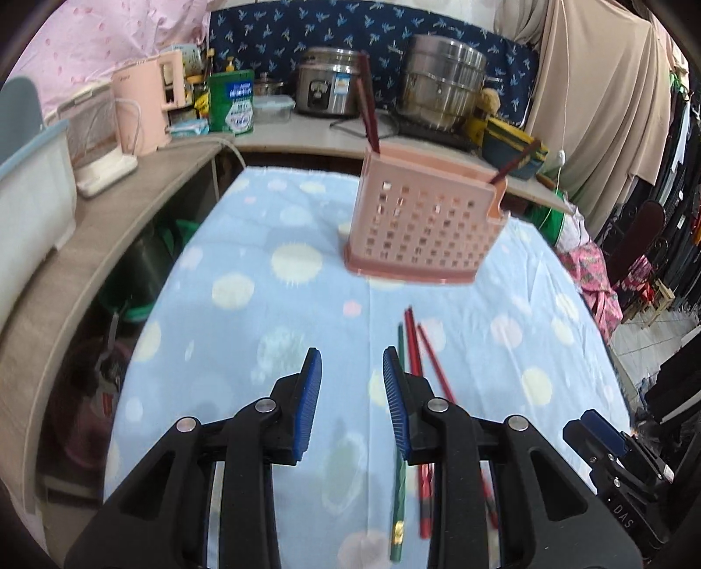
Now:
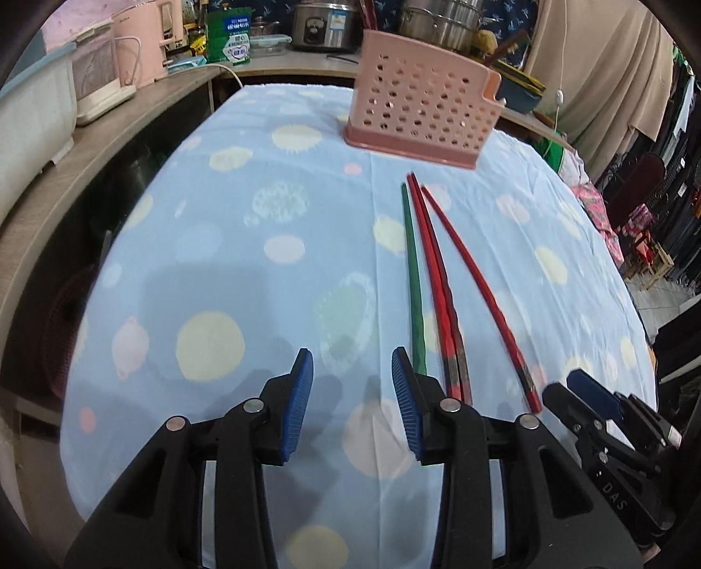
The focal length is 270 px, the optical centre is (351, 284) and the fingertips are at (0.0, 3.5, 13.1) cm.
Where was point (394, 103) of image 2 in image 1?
[395, 232]
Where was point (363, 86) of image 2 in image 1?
[364, 214]
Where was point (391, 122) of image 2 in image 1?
[392, 251]
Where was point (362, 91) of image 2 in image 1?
[364, 220]
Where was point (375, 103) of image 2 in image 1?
[376, 233]
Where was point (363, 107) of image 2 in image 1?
[364, 236]
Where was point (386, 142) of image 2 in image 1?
[386, 268]
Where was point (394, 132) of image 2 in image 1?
[394, 260]
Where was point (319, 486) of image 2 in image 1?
out of view
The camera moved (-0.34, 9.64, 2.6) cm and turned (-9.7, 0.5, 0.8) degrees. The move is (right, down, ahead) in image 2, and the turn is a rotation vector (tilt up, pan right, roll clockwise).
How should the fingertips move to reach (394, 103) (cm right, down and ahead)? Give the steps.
Match in image 1: (395, 232)
Lens distortion: too large to triangulate
Depth: about 24.5 cm
Right of the camera: about 4.7 cm
Down from the camera: about -19.9 cm
Offset = (right, down, depth) - fingertips = (4.7, -19.9, 24.5) - (0.0, 3.5, 13.1) = (4.7, -23.4, 11.4) cm
Is that point where the fingertips would close? no
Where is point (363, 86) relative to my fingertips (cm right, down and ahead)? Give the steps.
Match in image 1: (364, 214)
Lens distortion: too large to triangulate
Depth: about 23.1 cm
Right of the camera: about 1.3 cm
Down from the camera: about -21.2 cm
Offset = (right, down, depth) - fingertips = (1.3, -21.2, 23.1) - (0.0, 3.5, 13.1) = (1.3, -24.7, 10.0) cm
Is that point where the fingertips would close? no
